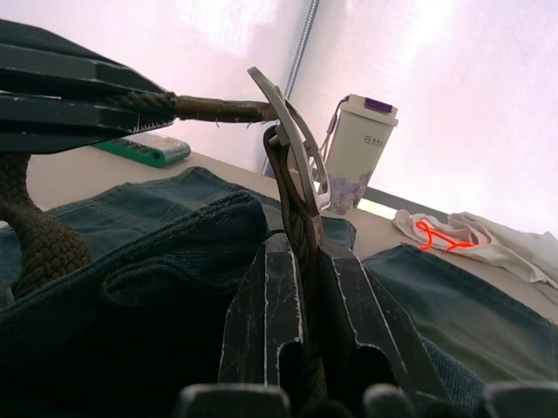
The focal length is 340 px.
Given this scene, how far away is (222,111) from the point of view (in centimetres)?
11.5

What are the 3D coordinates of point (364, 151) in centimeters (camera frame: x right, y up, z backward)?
(12.4, 7.6, -48.3)

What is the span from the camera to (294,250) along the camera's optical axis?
0.092 metres

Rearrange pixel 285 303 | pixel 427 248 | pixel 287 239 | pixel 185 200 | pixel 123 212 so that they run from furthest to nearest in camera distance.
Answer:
1. pixel 427 248
2. pixel 185 200
3. pixel 123 212
4. pixel 287 239
5. pixel 285 303

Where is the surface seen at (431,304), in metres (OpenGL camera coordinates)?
(0.147, -0.095, -0.322)

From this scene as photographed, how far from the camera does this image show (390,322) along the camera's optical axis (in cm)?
6.3

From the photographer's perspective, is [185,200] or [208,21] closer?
[185,200]

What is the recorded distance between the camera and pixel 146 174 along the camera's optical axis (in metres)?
0.474

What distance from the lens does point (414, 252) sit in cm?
44.0

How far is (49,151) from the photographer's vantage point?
0.104 metres

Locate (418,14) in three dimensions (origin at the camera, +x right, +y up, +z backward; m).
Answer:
(0.305, 0.412, -0.726)

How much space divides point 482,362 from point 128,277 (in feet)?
0.915

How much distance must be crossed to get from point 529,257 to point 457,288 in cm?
23.3

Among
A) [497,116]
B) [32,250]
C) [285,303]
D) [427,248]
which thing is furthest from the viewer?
[497,116]

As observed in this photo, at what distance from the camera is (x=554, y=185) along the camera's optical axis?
71.5 cm

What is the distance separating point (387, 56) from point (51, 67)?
0.784 m

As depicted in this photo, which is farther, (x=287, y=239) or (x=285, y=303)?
(x=287, y=239)

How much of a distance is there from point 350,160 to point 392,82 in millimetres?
377

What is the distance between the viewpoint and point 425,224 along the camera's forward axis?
563 millimetres

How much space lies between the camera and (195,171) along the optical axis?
511 mm

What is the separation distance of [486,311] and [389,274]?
0.121 m

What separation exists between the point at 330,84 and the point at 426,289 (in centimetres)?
57.3

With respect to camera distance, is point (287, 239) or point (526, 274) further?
point (526, 274)
